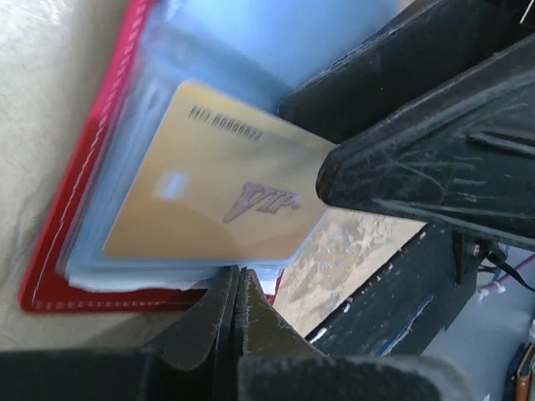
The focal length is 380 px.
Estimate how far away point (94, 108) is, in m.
0.096
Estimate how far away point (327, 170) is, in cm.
9.0
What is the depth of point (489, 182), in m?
0.095
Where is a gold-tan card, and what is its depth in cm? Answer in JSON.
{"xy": [224, 188], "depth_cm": 11.7}
